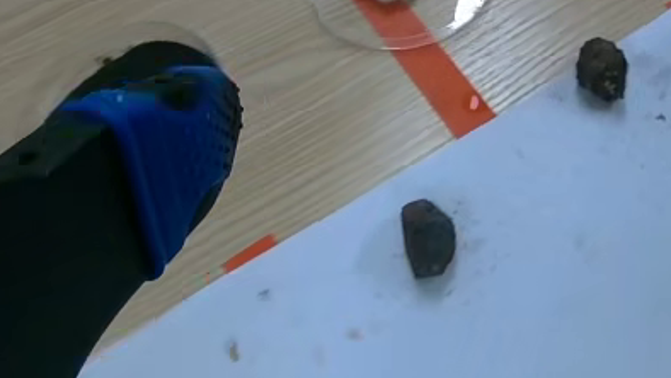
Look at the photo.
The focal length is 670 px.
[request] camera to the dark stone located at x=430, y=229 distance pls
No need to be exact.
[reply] 24cm
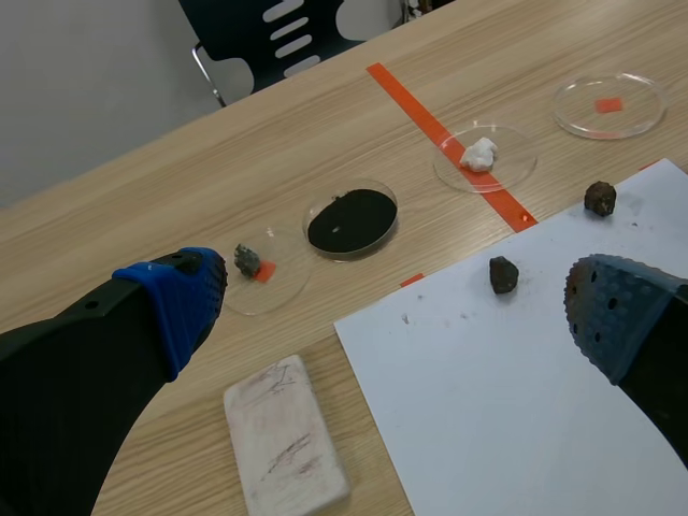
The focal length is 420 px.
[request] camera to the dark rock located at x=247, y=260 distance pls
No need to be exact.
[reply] 37cm
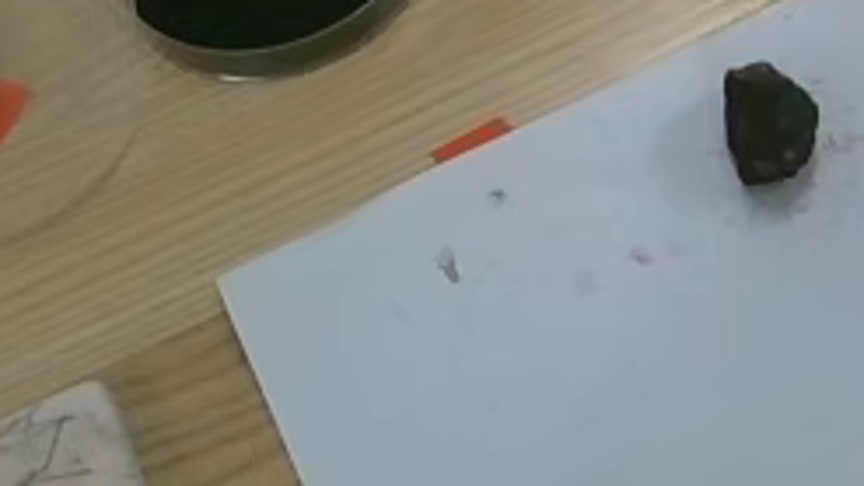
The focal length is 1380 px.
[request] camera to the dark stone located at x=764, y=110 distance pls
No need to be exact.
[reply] 30cm
